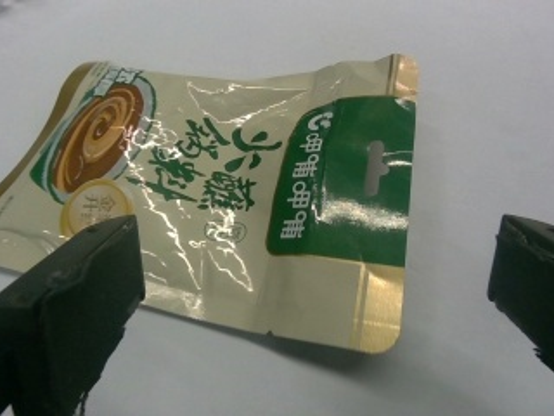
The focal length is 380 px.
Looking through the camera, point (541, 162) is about 17.5 cm away.
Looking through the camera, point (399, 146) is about 13.6 cm away.
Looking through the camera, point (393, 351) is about 13.4 cm away.
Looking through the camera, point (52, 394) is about 6.2 cm away.
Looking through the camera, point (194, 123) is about 17.5 cm away.
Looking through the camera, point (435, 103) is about 19.8 cm away.
